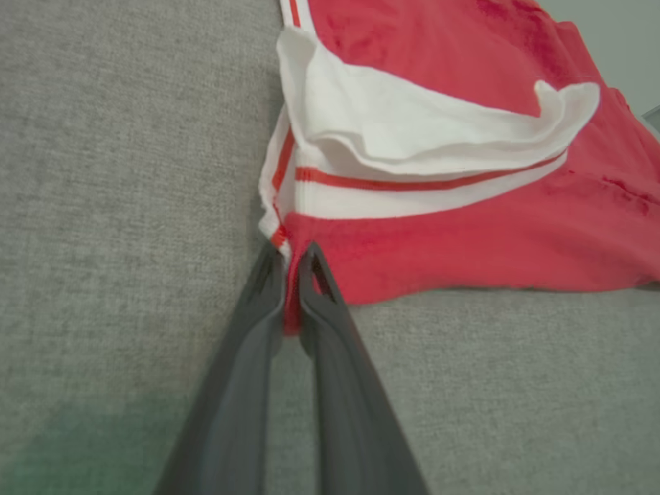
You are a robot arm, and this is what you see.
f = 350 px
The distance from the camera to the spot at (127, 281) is 3.3 inches.
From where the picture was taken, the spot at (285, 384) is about 3.8 inches away.
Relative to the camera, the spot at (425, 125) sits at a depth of 5.8 inches.
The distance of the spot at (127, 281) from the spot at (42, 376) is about 1.1 inches.
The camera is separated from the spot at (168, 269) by 3.5 inches.
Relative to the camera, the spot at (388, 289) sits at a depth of 4.9 inches.
